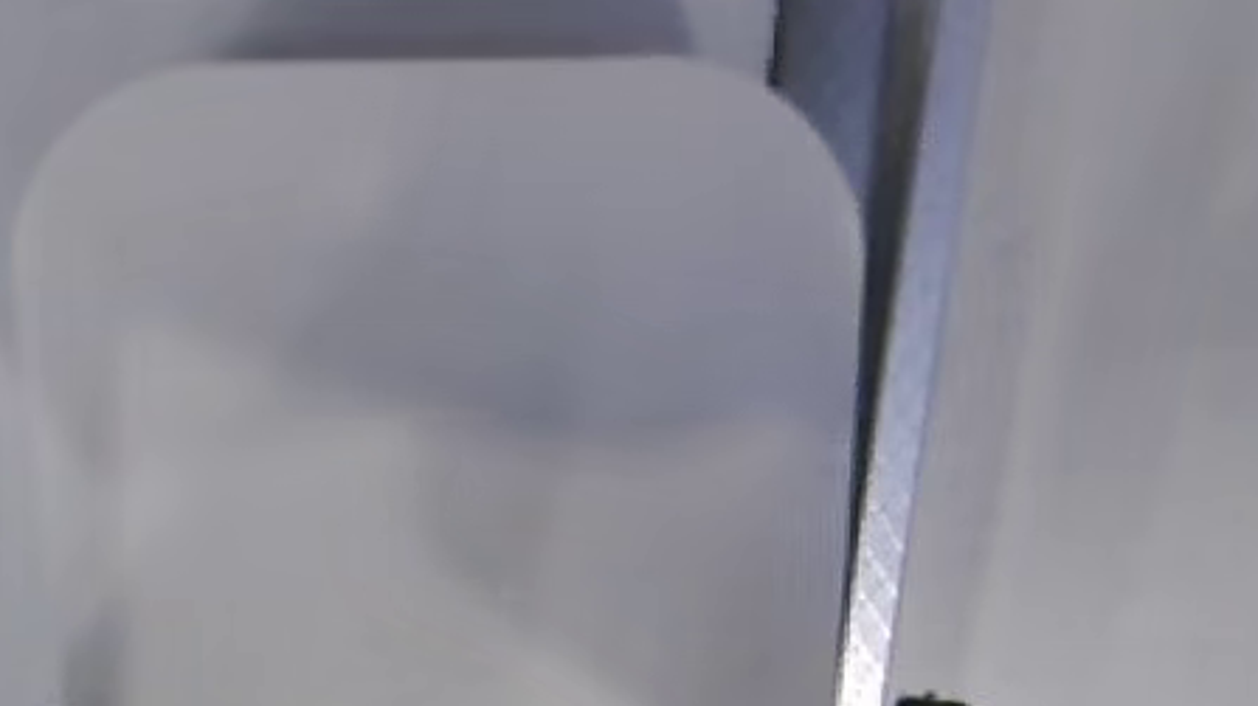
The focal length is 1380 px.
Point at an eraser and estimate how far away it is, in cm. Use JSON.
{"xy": [448, 611], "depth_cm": 10.8}
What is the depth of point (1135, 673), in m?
0.154
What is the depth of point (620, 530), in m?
0.107
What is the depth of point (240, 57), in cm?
11.8
